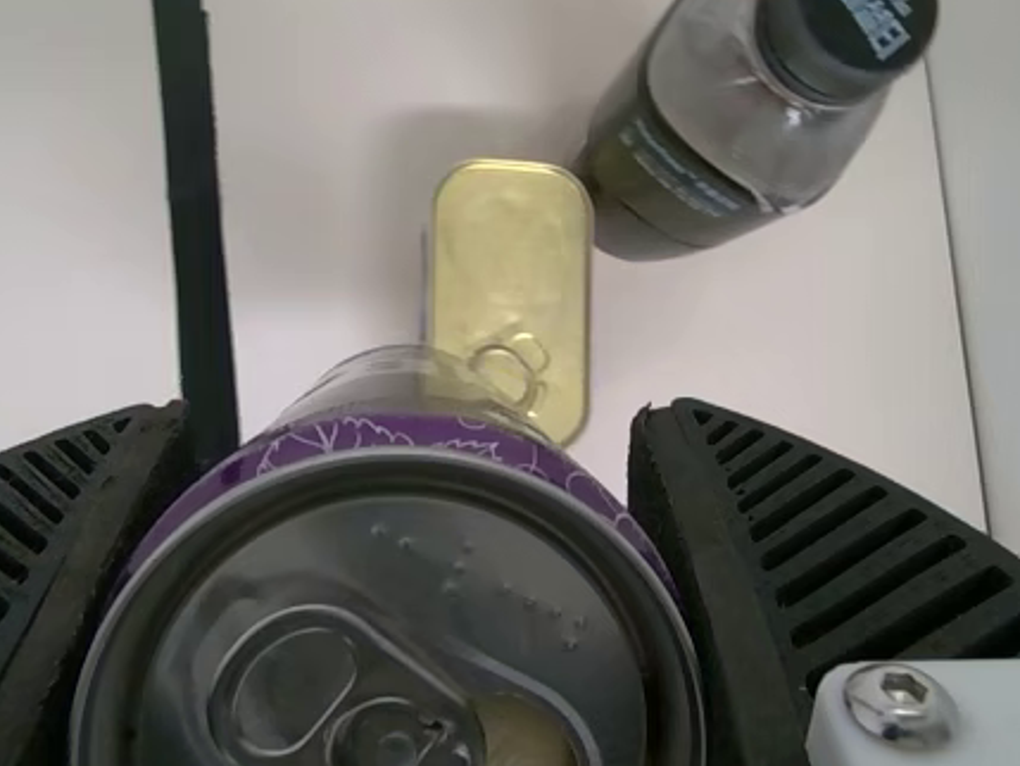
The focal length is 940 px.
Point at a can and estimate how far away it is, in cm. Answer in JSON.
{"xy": [393, 695], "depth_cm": 8.0}
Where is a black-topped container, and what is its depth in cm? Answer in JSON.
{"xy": [740, 108], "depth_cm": 24.3}
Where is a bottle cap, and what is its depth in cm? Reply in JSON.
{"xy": [852, 1], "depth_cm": 21.4}
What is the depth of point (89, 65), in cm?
34.3
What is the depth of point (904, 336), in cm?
39.2
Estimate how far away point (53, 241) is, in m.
0.335
